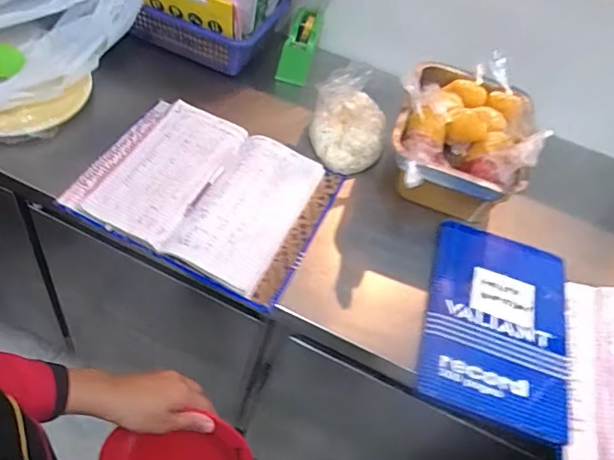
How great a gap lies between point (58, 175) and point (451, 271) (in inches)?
23.30

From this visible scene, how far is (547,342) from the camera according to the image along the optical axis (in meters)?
0.711

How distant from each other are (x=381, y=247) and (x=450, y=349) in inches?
6.88

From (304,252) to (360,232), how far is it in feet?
0.334

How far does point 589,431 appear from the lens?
65.3 cm

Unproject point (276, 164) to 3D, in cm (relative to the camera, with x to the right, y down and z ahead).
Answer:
(-5.2, -10.4, 82.0)

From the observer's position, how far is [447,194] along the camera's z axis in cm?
83.5

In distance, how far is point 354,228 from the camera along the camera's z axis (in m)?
0.789

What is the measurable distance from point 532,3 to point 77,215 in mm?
812

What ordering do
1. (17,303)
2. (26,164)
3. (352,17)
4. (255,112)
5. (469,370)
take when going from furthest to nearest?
1. (17,303)
2. (352,17)
3. (255,112)
4. (26,164)
5. (469,370)

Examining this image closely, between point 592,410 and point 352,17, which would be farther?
point 352,17

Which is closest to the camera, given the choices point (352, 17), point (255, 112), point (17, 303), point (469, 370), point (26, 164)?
point (469, 370)

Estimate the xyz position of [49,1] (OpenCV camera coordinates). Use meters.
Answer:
(-0.424, -0.378, 0.804)

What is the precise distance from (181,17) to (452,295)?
63.7cm

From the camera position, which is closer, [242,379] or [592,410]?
[592,410]

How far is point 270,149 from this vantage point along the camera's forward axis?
0.827m

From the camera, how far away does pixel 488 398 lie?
65.2 cm

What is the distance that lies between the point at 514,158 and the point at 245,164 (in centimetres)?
37.4

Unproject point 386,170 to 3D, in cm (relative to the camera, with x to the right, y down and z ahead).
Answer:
(12.8, -9.9, 88.6)

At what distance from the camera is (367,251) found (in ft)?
2.515

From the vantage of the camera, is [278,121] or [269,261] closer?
[269,261]

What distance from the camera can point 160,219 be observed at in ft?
2.297

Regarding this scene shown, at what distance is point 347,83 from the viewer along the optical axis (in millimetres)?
796
